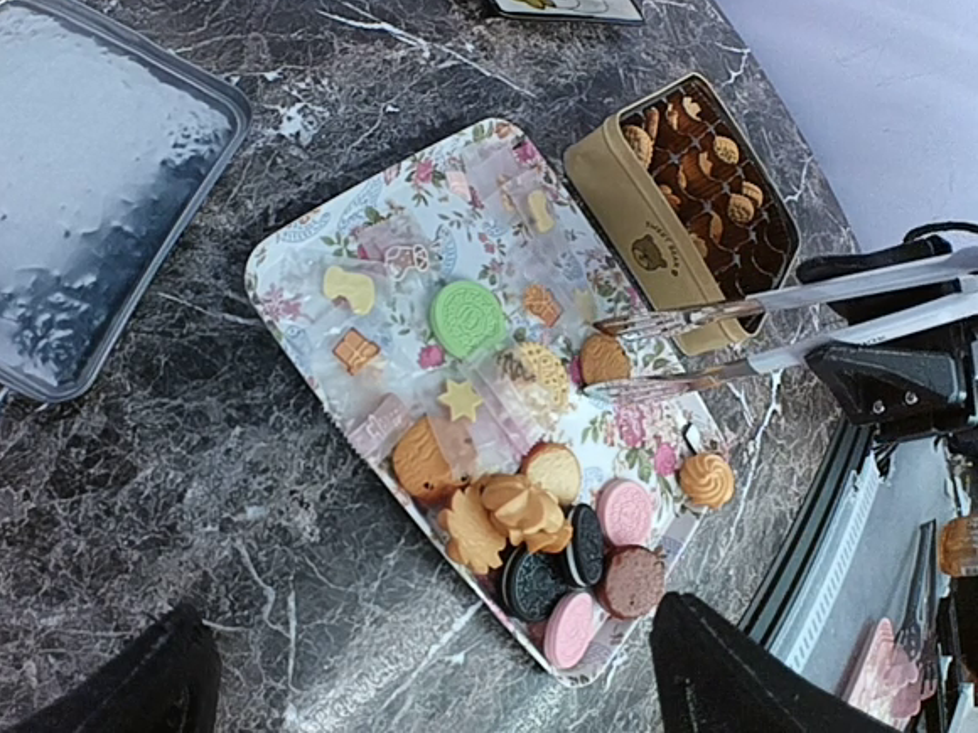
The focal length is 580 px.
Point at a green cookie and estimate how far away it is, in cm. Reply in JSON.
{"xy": [466, 310], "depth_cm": 30.5}
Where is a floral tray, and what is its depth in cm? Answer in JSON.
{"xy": [459, 186], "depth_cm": 33.6}
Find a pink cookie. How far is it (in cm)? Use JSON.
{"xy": [570, 627], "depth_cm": 27.6}
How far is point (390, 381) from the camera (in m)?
0.282
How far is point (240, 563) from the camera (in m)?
0.232
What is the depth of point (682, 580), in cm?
34.6
